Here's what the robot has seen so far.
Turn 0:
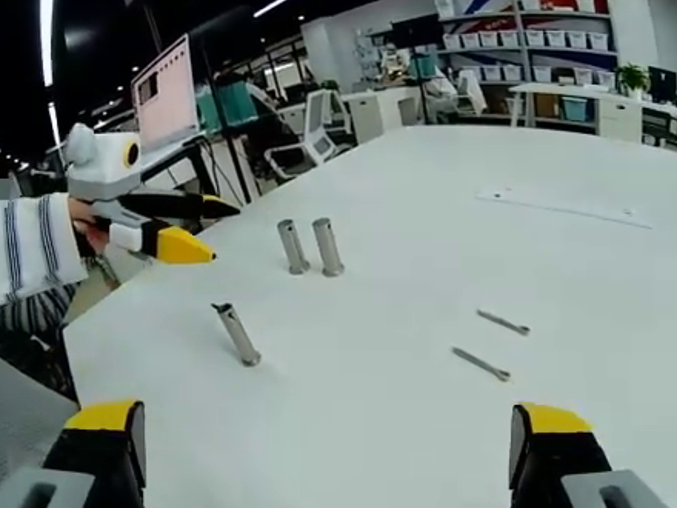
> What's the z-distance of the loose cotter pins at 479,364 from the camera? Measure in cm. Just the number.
22.1
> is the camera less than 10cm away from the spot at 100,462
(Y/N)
Y.
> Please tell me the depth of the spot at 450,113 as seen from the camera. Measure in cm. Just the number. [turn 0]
389.4
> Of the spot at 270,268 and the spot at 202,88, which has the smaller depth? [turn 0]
spot at 270,268
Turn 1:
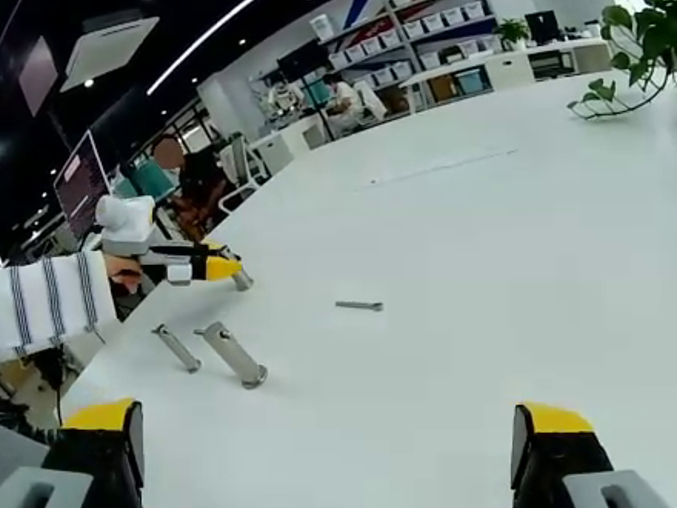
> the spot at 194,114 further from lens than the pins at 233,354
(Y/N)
Y.
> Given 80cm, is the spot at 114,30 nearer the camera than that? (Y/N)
N.
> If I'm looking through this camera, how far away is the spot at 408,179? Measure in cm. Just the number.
51.9
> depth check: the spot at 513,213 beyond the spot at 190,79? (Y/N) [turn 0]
N.
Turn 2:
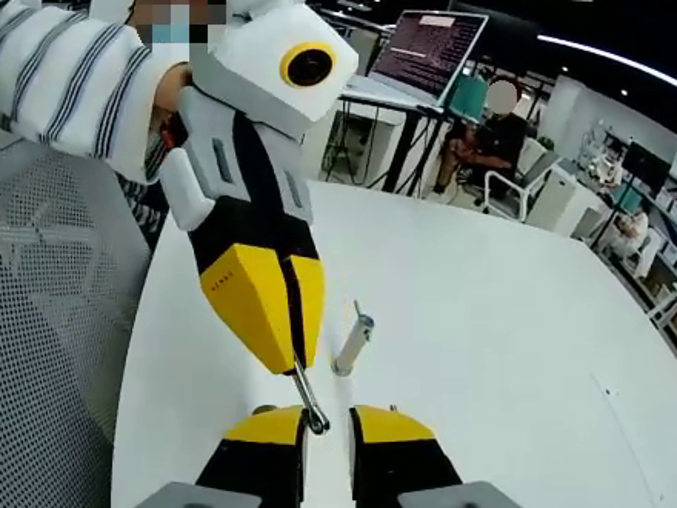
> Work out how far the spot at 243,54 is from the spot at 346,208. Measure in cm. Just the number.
39.7
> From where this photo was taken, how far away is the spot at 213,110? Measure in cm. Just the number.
13.2
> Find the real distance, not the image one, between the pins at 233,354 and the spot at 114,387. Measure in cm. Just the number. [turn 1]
27.6
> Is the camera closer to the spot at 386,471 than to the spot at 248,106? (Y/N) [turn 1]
Y.
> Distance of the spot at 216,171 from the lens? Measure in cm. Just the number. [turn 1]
230.2
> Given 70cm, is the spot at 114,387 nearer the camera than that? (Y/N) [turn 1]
Y.
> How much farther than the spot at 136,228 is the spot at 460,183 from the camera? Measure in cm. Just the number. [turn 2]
187.9
